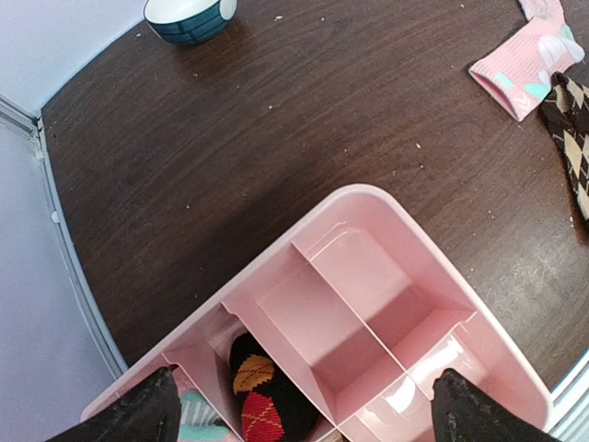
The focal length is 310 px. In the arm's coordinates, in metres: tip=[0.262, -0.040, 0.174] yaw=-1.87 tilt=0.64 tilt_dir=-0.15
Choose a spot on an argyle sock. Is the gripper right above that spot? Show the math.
Argyle sock: at (277, 412)
Spot straight below the gripper: (327, 333)
Offset right in the picture: about -0.029 m
Offset up in the picture: about -0.046 m
Picture right, in the arm's axes = (cos(yaw), sin(yaw)) = (cos(-1.87), sin(-1.87)) = (-0.295, -0.956)
Picture up, in the arm's axes = (-sin(yaw), cos(yaw)) = (0.956, -0.295)
Move = offset right * picture right + offset up * picture up = -0.029 * (-0.295, -0.956) + (-0.046) * (0.956, -0.295) = (-0.035, 0.041) m
New position = tip + move = (0.262, -0.040) + (-0.035, 0.041) = (0.227, 0.001) m
Distance to move = sqrt((-0.035)^2 + 0.041^2) = 0.054 m
Lined up (within 0.02 m)? 0.054 >= 0.02, so no
